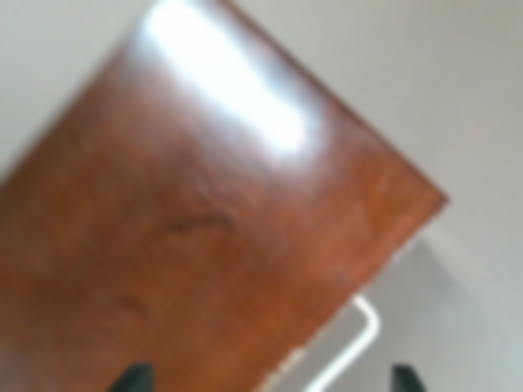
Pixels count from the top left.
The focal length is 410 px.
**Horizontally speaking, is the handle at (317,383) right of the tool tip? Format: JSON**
{"value": true}

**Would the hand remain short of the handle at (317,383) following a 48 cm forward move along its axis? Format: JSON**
{"value": false}

